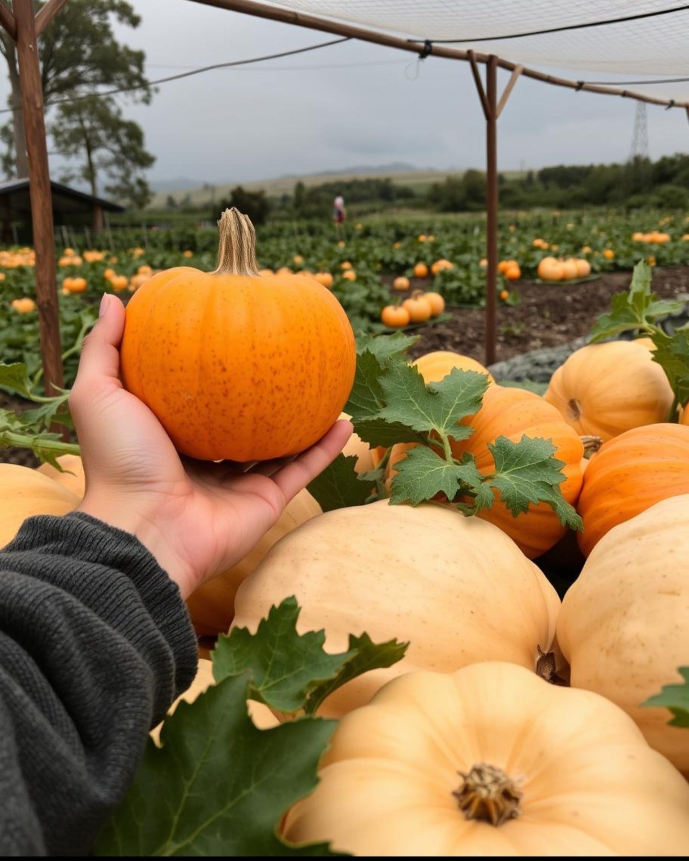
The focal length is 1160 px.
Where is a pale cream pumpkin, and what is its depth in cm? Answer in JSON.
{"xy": [405, 590], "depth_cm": 109.4}
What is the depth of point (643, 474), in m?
1.288
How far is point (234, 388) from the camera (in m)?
1.123
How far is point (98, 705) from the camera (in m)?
0.885
